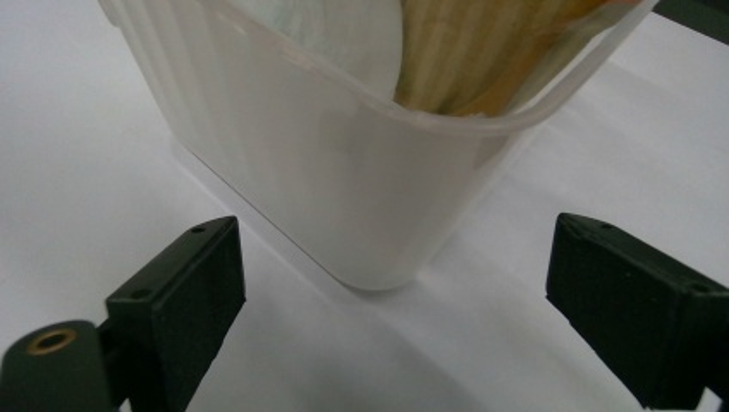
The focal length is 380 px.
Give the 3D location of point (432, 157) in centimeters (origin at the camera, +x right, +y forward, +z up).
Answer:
(1.2, 6.5, 0.8)

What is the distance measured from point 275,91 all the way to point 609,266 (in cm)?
7.7

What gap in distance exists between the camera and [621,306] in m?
0.07

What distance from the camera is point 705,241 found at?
7.09 inches

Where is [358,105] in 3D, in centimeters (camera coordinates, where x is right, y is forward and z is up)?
(-0.1, 6.3, 1.7)

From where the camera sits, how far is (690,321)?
0.06 meters

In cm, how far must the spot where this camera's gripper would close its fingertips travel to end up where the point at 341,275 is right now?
2.8

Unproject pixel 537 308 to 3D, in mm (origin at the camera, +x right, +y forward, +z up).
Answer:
(67, 144, -40)

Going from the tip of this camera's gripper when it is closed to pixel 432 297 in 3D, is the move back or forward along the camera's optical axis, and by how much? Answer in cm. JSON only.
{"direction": "forward", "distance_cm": 2.7}

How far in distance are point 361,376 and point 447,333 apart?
34mm

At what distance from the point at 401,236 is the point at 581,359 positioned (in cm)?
9.4

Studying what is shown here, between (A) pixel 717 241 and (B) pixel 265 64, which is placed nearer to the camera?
(B) pixel 265 64

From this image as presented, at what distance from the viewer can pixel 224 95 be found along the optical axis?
0.10m

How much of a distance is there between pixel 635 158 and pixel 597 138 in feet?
0.07

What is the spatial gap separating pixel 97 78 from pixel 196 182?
83 millimetres

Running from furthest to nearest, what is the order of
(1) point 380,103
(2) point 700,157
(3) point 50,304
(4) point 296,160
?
1. (2) point 700,157
2. (3) point 50,304
3. (4) point 296,160
4. (1) point 380,103

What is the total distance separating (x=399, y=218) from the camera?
0.09 m

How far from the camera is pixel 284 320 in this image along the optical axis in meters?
0.13

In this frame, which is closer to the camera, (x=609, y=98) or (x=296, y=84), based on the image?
(x=296, y=84)

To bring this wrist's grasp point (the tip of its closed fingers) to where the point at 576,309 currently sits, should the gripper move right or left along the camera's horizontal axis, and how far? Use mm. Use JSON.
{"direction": "right", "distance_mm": 40}

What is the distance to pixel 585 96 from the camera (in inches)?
9.24

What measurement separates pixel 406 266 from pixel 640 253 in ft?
0.20

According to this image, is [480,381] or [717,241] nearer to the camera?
[480,381]

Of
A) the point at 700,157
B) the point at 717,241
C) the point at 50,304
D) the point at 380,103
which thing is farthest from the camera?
the point at 700,157

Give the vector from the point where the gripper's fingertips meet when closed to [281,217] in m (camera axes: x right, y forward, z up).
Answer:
(-0.037, 0.015, 0.003)

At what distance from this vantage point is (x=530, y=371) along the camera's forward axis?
0.13 metres

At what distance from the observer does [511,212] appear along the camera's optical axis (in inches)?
6.69
